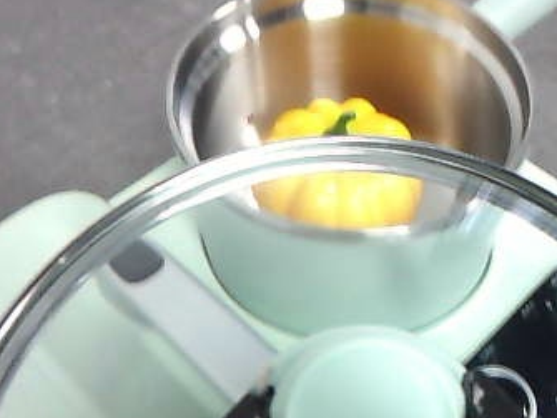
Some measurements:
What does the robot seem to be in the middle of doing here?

It seems to be moving a clear lid near a pot, perhaps to cover it or uncover it.

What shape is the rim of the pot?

The rim of the pot is round.

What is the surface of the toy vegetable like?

It has rounded ridges running down its sides.

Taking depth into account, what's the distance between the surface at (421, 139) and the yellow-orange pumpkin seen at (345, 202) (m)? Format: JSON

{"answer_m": 0.099}

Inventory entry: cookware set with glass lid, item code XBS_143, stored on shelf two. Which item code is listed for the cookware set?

The cookware set is listed under item code XBS_143.

